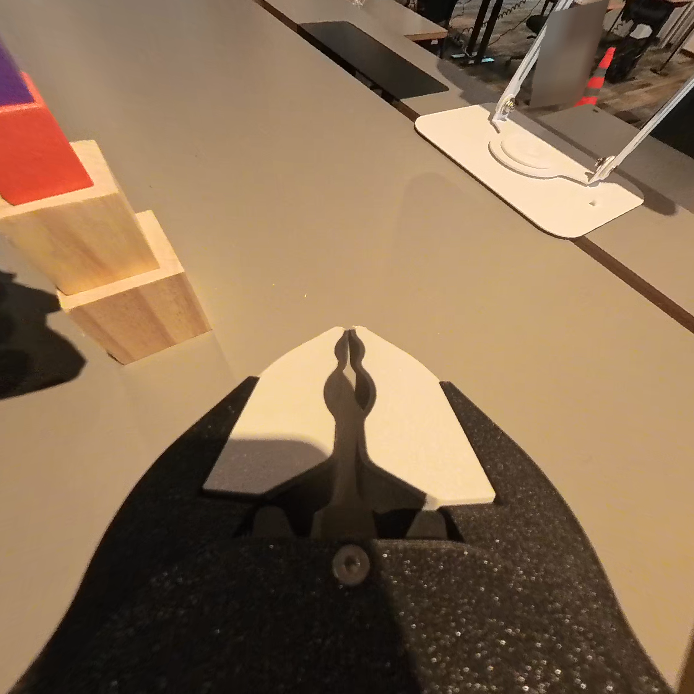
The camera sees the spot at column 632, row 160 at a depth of 140.2 cm.
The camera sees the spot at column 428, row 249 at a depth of 25.2 cm.
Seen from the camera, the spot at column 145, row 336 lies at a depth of 16.5 cm.
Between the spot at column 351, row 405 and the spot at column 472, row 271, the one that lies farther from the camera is the spot at column 472, row 271.
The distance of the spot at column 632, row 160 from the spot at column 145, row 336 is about 205.5 cm.
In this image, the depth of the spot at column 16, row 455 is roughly 14.4 cm.
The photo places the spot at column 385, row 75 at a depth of 41.9 cm.
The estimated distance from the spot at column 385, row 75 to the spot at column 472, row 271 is 35.7 cm.
